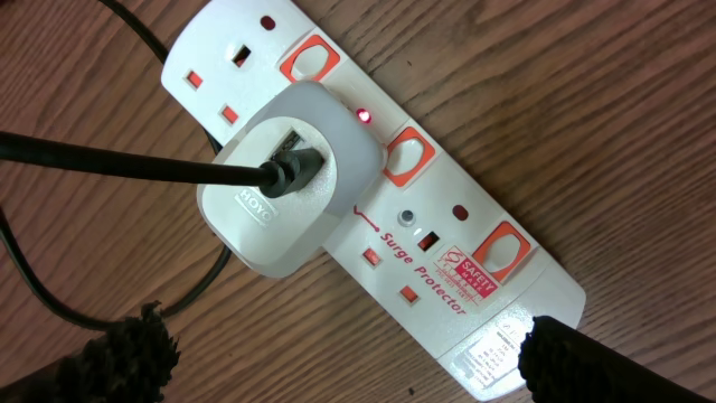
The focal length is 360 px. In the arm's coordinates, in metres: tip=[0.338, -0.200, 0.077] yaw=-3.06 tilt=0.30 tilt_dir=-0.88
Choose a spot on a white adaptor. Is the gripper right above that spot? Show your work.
White adaptor: at (426, 241)
Going straight down, the gripper lands at: (380, 258)
Gap right in the image ≈ 0.019 m
Gap up in the image ≈ 0.009 m
Image right, in the arm's axes = (cos(yaw), sin(yaw)) = (cos(-3.06), sin(-3.06)) = (-0.997, -0.082)
Image up, in the arm's axes = (-sin(yaw), cos(yaw)) = (0.082, -0.997)
Move = gap right × image right + gap up × image up = 0.019 × (-0.997, -0.082) + 0.009 × (0.082, -0.997) = (-0.018, -0.011) m
Target = tip + move = (0.338, -0.200) + (-0.018, -0.011) = (0.320, -0.211) m
Distance to move = √((-0.018)² + (-0.011)²) = 0.021 m
Lined up (within 0.02 m)? 0.021 ≥ 0.02, so no
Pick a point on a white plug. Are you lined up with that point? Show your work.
White plug: at (274, 230)
Going straight down, the gripper lands at: (380, 258)
Gap right in the image ≈ -0.033 m
Gap up in the image ≈ 0.020 m
Image right, in the arm's axes = (cos(yaw), sin(yaw)) = (cos(-3.06), sin(-3.06)) = (-0.997, -0.082)
Image up, in the arm's axes = (-sin(yaw), cos(yaw)) = (0.082, -0.997)
Move = gap right × image right + gap up × image up = -0.033 × (-0.997, -0.082) + 0.020 × (0.082, -0.997) = (0.035, -0.017) m
Target = tip + move = (0.338, -0.200) + (0.035, -0.017) = (0.373, -0.217) m
Distance to move = √(0.035² + (-0.017)²) = 0.039 m
Lined up (within 0.02 m)? 0.039 ≥ 0.02, so no
